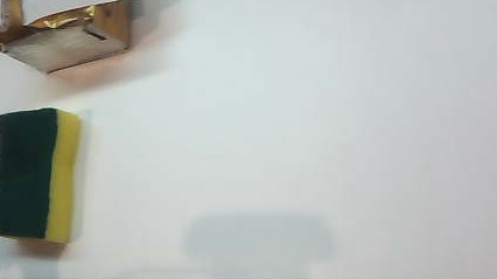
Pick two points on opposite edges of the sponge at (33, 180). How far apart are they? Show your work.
True size ≈ 10.0 cm
Edges: (28, 237), (40, 110)
Apparent size = √((40 − 28)² + (237 − 110)²) = 128 px
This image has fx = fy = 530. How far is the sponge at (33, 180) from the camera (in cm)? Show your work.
Depth = focal length × true size / apparent size = 530 × 10.0 / 128 = 41.4 cm
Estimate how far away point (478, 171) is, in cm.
25.9
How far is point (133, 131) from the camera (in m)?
0.398
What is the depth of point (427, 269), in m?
0.268
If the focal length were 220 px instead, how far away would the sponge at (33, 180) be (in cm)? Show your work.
Depth = focal length × true size / apparent size = 220 × 10.0 / 128 = 17.2 cm
